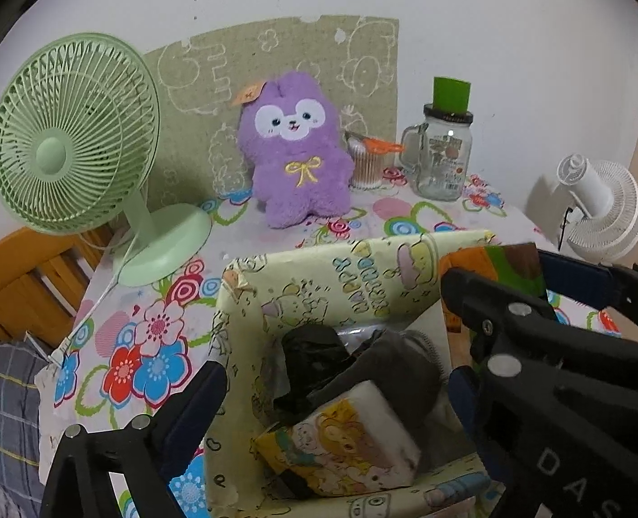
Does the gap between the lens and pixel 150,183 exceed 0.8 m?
no
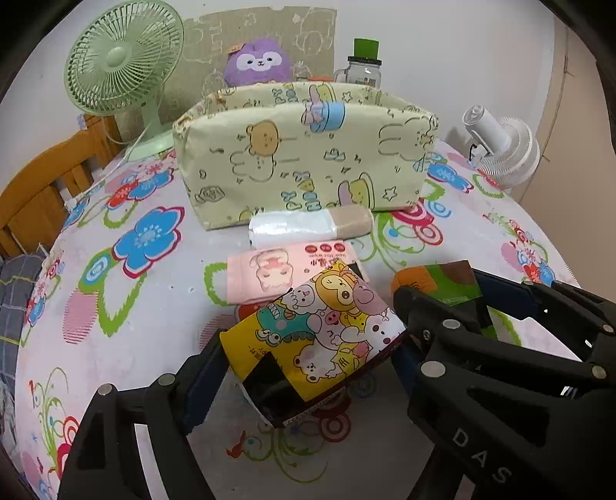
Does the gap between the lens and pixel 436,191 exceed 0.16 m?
yes
